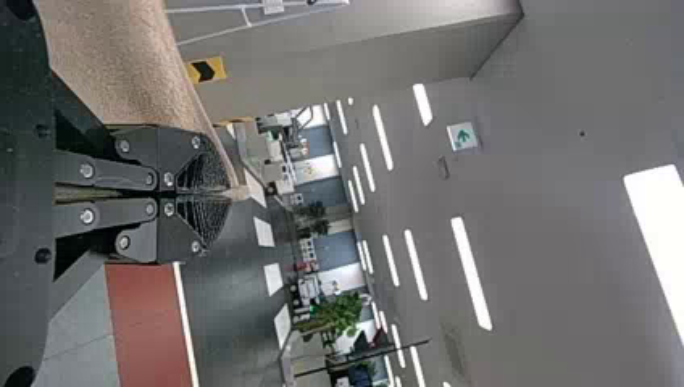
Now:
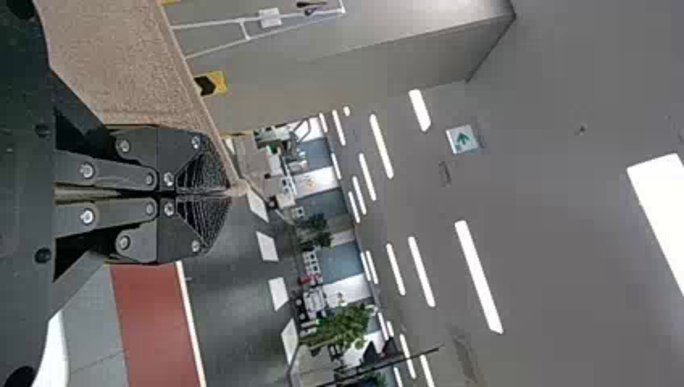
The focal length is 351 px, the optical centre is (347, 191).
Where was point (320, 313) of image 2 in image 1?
[314, 300]
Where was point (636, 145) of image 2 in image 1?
[634, 154]
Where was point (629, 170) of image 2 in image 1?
[626, 178]
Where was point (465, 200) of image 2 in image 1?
[463, 197]
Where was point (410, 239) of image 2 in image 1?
[406, 232]
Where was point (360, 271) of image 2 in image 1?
[356, 260]
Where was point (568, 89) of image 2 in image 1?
[571, 93]
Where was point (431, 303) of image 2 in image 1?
[424, 297]
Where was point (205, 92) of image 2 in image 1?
[204, 78]
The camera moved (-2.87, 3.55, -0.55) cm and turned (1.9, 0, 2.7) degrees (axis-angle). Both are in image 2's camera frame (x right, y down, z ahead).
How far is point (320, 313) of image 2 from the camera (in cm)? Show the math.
In image 1: (314, 300)
Lens distortion: small
Without the rotation = (314, 300) rotated by (-1.9, 0, -2.7) degrees = (319, 314)
Disparity in x = 319 - 320 = -1 px, too small to triangulate
Depth ≈ 913.0 cm
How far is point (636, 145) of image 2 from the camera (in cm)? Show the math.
In image 1: (634, 154)
Lens distortion: small
Without the rotation = (634, 154) rotated by (-1.9, 0, -2.7) degrees = (631, 152)
Disparity in y = 152 - 145 = 7 px, too small to triangulate
Depth ≈ 169.1 cm
